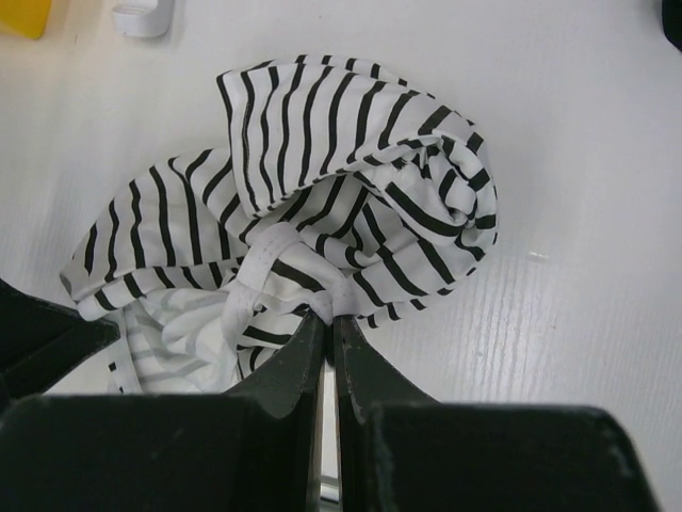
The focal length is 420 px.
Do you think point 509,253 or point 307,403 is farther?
point 509,253

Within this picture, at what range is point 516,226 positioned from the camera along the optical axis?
0.272 m

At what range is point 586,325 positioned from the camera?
0.265 meters

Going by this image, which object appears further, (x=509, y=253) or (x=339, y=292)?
(x=509, y=253)

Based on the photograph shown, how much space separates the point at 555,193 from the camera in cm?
26.9

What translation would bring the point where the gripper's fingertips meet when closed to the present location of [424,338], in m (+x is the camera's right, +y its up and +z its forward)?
(0.059, -0.032, 0.128)

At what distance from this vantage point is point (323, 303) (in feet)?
0.449

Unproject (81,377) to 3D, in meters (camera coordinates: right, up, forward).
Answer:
(-0.193, -0.087, 0.307)

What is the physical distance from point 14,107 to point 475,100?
13.66 inches

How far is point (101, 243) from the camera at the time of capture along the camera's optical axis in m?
0.262

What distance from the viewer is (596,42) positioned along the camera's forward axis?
0.269m

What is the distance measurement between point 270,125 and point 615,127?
21.9 centimetres

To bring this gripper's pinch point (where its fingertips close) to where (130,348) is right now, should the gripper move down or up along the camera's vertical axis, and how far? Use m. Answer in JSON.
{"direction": "down", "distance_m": 0.040}

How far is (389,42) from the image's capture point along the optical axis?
0.938 ft

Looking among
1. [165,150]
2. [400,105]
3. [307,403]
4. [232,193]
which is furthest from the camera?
[165,150]

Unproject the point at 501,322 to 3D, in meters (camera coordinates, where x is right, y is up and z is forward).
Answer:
(0.104, -0.041, 0.271)

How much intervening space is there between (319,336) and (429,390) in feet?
0.605

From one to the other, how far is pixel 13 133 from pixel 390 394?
0.379 m

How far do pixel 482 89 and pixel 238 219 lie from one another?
7.18 inches

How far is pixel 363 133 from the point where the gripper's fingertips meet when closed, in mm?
97

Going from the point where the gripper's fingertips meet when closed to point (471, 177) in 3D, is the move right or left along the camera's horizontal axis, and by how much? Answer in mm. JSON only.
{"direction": "right", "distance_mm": 66}

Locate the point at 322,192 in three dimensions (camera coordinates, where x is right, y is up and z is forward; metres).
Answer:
(-0.011, 0.041, 0.255)

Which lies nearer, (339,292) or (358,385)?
(358,385)

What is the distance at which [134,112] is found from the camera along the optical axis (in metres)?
0.308

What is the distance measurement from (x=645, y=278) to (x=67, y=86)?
1.412 ft

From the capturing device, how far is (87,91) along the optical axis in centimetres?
31.4

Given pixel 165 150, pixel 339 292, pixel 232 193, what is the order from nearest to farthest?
pixel 339 292 < pixel 232 193 < pixel 165 150
